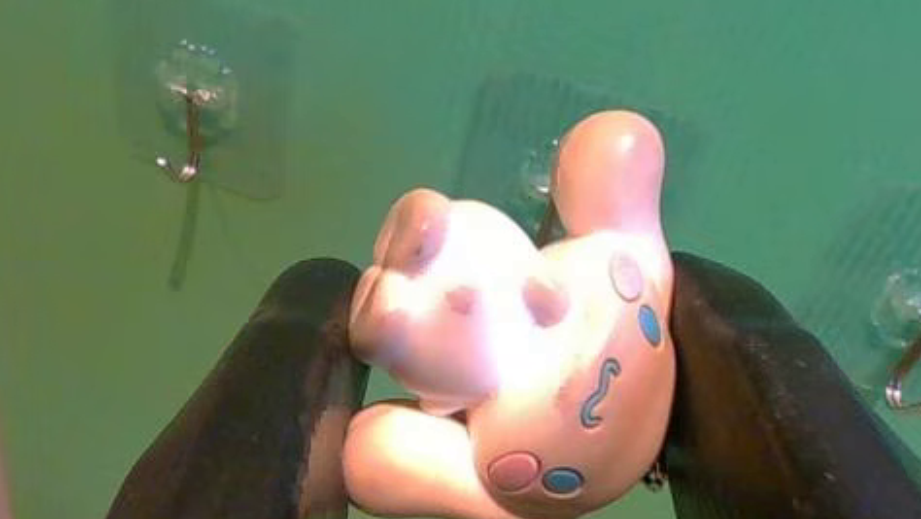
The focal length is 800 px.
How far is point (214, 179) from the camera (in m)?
0.236
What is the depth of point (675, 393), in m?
0.090
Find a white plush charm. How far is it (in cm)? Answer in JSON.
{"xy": [533, 354], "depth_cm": 8.3}
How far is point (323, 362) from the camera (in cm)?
7.9
